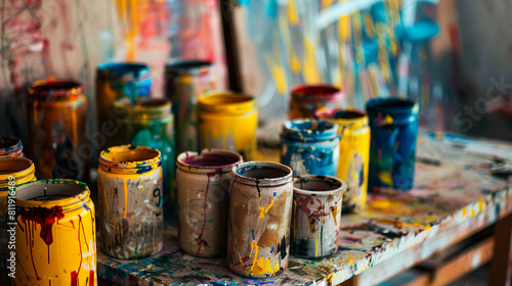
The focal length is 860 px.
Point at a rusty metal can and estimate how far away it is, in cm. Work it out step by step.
Position in the image: (259, 219)
Edges: (256, 277), (263, 161)
Apparent size = √((263 - 256)² + (277 - 161)²) = 116 px
Real size ≈ 12.9 cm
Depth = focal length · real size / apparent size = 860 · 12.9 / 116 = 95.6 cm
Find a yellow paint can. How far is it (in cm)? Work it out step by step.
Position in the image: (351, 154)
Edges: (346, 110), (358, 210)
Apparent size = √((358 - 346)² + (210 - 110)²) = 101 px
Real size ≈ 13.3 cm
Depth = focal length · real size / apparent size = 860 · 13.3 / 101 = 113.2 cm
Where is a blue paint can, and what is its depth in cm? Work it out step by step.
Position in the image: (392, 144)
Edges: (390, 191), (393, 98)
Apparent size = √((393 - 390)² + (191 - 98)²) = 93 px
Real size ≈ 12.8 cm
Depth = focal length · real size / apparent size = 860 · 12.8 / 93 = 118.4 cm
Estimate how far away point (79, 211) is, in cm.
89.6
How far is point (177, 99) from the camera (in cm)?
118.6
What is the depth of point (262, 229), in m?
0.954
